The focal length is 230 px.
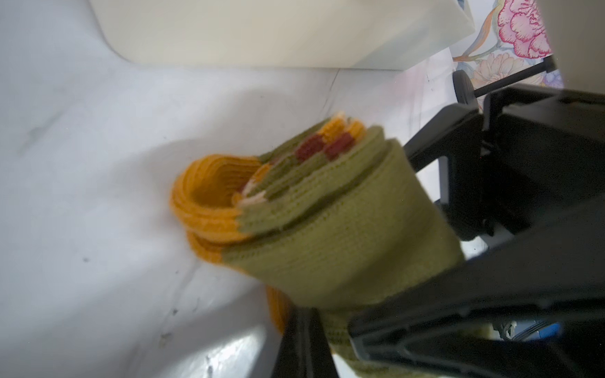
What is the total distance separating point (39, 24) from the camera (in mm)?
61

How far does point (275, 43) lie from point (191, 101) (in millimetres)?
40

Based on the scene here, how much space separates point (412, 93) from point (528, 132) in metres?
0.217

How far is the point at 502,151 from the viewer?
3.87 inches

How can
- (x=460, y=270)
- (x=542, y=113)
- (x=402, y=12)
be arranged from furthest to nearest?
(x=402, y=12), (x=542, y=113), (x=460, y=270)

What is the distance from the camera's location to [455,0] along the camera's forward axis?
5.12 inches

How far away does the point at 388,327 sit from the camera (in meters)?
0.064

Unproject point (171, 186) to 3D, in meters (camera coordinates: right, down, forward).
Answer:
(-0.043, -0.001, 0.077)

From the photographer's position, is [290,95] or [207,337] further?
[290,95]

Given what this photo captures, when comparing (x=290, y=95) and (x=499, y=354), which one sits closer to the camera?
(x=499, y=354)

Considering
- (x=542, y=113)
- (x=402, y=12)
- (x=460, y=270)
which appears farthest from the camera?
(x=402, y=12)

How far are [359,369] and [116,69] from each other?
0.415ft

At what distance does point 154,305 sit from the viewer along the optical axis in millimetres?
69

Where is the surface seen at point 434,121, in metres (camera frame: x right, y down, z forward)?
(0.064, -0.031, 0.111)

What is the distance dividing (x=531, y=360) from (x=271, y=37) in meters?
0.130

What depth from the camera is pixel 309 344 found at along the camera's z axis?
72 millimetres

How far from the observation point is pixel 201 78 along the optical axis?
0.089 m

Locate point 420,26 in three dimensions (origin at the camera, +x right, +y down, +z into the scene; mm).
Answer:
(75, -96, 145)

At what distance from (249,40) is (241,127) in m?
0.030

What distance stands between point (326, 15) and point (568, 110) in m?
0.091

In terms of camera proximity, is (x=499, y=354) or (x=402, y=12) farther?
(x=402, y=12)

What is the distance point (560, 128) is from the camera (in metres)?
0.070

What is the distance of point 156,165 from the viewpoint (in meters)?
0.074
